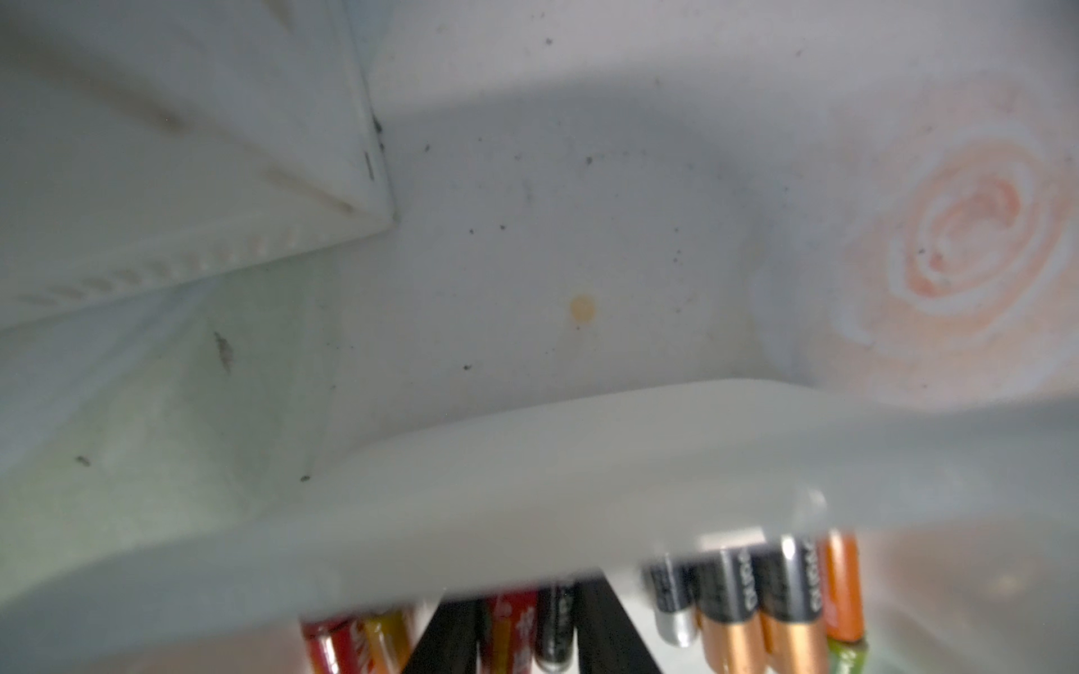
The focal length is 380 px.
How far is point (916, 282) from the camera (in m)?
0.08
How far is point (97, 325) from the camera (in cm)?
8.5
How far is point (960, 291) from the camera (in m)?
0.08
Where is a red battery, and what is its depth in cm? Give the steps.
Location: (511, 607)
Endpoints: (482, 630), (535, 633)
Size in pixels = sqrt((535 - 482)^2 + (633 - 630)^2) = 53 px
Actual size ≈ 1.2 cm
Distance = focal length * actual size / size in pixels = 380 * 1.2 / 53 = 8.6 cm
